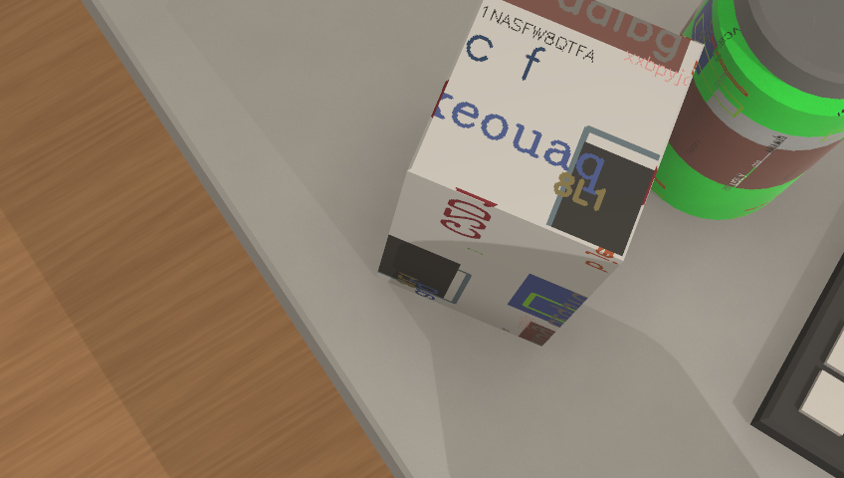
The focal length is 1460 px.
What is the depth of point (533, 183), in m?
0.386
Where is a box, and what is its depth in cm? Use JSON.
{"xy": [537, 160], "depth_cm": 38.8}
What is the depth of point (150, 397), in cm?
126.3
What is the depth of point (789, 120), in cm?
41.7
